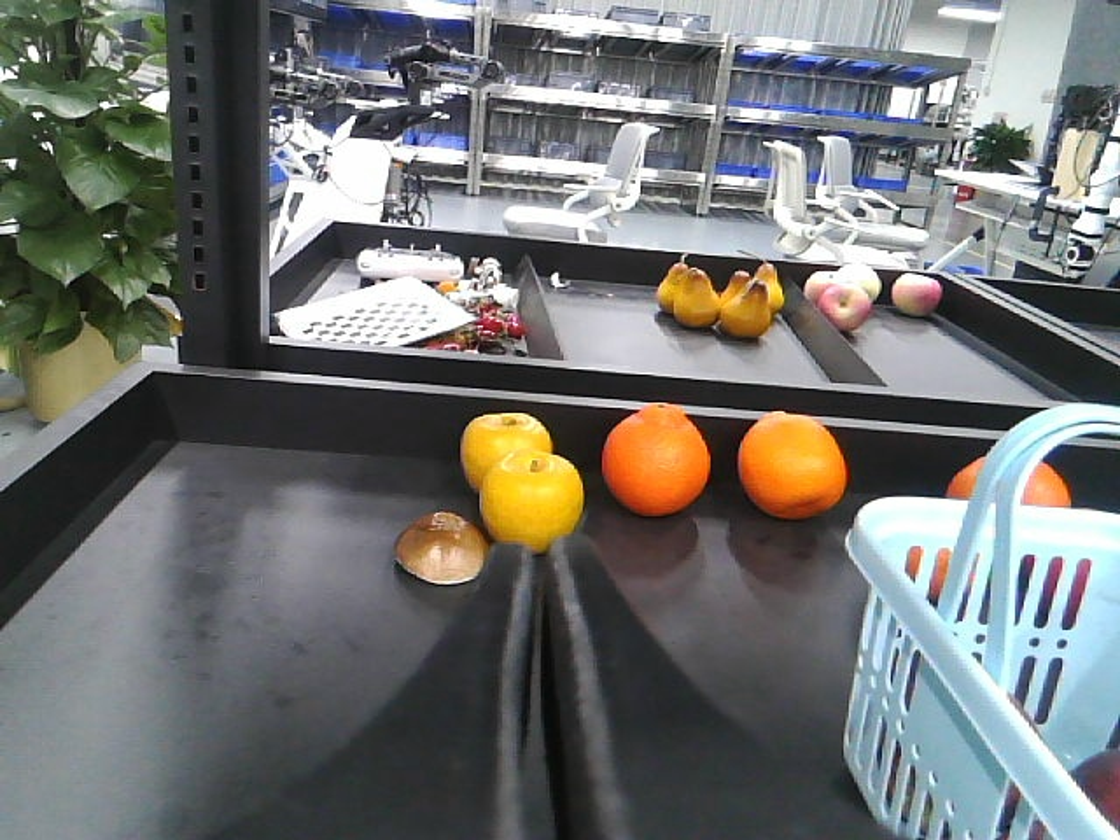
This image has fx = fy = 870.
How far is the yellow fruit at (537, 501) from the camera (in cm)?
66.5
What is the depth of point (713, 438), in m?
0.817
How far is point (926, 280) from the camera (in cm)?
151.0
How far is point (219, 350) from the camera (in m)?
0.804
